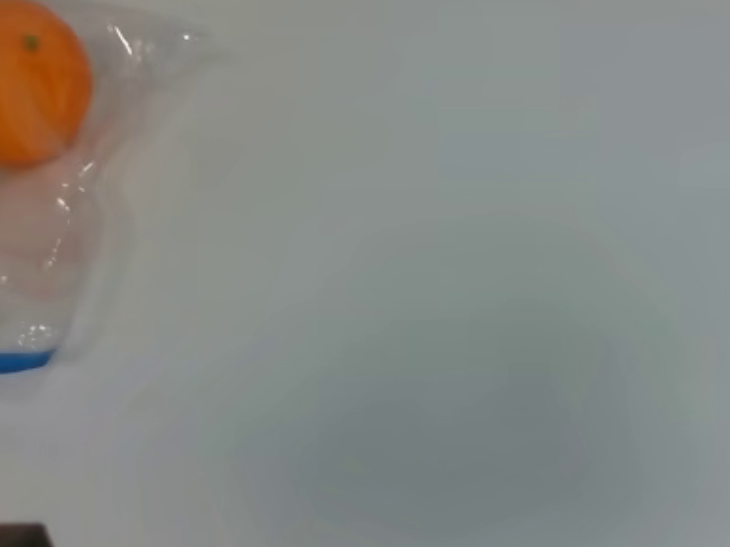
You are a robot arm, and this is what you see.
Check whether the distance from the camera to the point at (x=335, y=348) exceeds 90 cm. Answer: no
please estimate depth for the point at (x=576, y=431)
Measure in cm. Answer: 43.8
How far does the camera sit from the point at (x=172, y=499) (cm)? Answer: 42.9
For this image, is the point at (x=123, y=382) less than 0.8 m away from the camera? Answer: yes
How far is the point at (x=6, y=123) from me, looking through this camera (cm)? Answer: 53.4
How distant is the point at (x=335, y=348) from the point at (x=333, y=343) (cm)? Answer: 0.3
